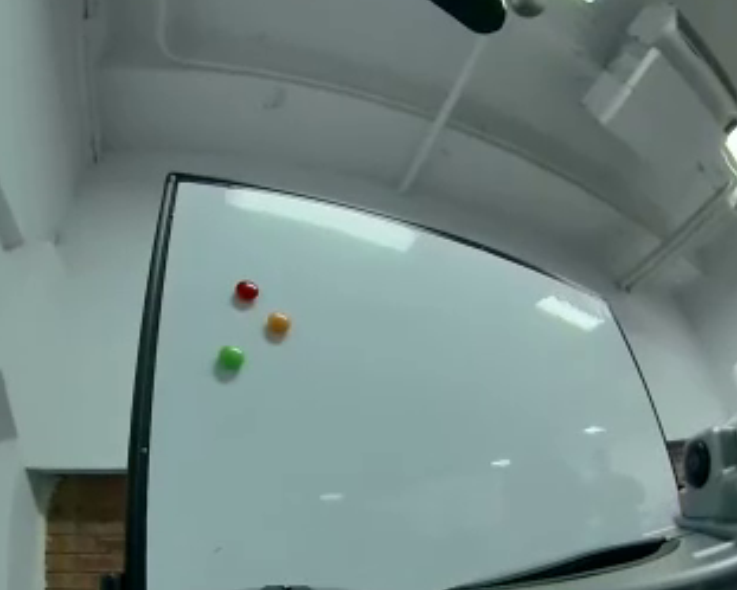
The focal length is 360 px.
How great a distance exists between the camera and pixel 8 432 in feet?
2.02

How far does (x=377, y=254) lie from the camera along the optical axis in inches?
24.31

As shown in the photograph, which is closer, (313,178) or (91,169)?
(91,169)

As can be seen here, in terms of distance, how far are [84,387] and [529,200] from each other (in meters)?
2.82

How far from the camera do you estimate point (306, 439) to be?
13.74 inches

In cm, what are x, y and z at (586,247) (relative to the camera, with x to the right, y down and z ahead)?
(187.2, -48.7, 312.7)

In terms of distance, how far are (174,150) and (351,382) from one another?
1.89 m

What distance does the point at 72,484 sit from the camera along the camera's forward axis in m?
0.75

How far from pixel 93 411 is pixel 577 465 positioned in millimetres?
1219

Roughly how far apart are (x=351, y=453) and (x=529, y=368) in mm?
404

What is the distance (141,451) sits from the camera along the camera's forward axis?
260mm

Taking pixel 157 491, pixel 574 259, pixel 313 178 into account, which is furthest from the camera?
pixel 574 259

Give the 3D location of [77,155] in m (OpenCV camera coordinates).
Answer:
(-1.224, -0.728, 1.324)

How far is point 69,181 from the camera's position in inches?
50.11

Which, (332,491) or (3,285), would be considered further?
(3,285)

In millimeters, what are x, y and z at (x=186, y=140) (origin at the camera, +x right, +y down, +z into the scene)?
(-896, -862, 1773)

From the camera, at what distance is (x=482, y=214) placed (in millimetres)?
2594

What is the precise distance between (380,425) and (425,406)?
79 mm

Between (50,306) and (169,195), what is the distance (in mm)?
878

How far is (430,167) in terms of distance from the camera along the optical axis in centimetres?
228.5

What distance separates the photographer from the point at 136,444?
0.860 feet

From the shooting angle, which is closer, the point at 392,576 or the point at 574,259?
the point at 392,576

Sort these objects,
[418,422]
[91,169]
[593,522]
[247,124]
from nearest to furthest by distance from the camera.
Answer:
[418,422], [593,522], [91,169], [247,124]
